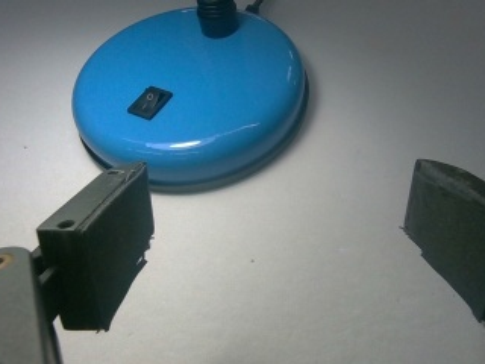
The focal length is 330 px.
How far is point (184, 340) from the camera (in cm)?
13.4
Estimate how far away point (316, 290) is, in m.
0.142
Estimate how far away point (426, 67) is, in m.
0.214
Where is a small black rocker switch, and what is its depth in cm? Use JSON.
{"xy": [149, 100], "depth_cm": 17.5}
